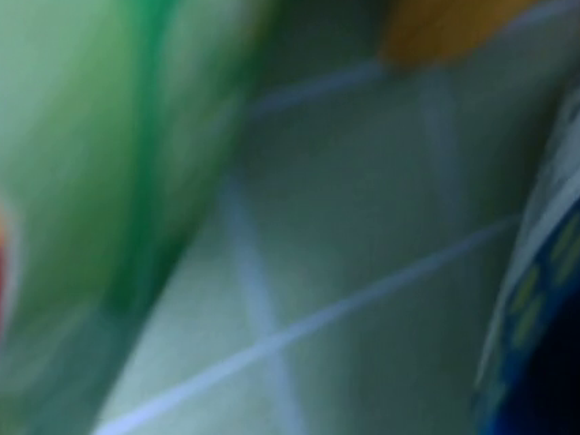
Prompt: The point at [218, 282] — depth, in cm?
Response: 14.6

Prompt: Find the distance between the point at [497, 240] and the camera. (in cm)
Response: 18.0

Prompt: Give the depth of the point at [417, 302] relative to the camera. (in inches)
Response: 6.7

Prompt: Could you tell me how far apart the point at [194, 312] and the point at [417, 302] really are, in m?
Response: 0.050

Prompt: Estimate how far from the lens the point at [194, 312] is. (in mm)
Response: 144

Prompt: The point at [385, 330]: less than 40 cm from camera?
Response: Yes.

